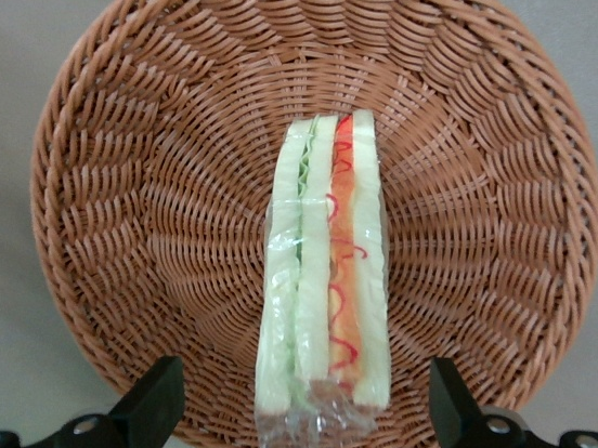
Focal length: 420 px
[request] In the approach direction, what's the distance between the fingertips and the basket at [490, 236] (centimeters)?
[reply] 8.6 cm in the pointing direction.
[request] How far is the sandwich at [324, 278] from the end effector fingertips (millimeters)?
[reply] roughly 35 mm
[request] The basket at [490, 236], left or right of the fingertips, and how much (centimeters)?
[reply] Approximately 9.9 cm to the right.
